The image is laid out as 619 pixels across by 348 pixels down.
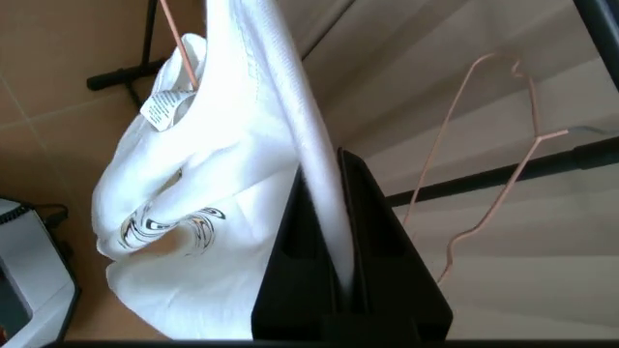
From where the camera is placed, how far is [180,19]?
1289 mm

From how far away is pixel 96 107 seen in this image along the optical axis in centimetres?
107.5

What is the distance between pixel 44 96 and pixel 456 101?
4.097 feet

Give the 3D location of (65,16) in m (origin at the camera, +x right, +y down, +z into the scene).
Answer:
(-0.854, -0.551, 1.086)

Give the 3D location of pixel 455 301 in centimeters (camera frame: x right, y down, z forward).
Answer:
(54.7, 47.6, 114.7)

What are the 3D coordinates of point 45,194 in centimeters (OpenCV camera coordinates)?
(-81.6, 6.9, 96.1)

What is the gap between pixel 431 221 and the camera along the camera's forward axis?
40.88 inches

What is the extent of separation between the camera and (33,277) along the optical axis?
2.453ft

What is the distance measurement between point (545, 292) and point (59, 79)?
1.643 metres

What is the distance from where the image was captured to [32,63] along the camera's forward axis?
3.317ft

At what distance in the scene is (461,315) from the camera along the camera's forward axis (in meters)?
1.168

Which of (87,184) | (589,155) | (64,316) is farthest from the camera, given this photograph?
(87,184)

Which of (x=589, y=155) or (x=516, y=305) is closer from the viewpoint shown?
(x=589, y=155)

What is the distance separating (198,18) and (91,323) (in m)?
1.209

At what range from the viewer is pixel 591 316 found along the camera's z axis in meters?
0.789

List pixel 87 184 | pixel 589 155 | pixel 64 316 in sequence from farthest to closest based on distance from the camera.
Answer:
pixel 87 184 → pixel 64 316 → pixel 589 155

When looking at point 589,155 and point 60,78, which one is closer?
point 589,155

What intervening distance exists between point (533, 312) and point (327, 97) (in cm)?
93.2

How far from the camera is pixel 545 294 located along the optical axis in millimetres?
858

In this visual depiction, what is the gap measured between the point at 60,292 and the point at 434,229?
42.45 inches

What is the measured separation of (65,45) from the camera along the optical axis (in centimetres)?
106.8
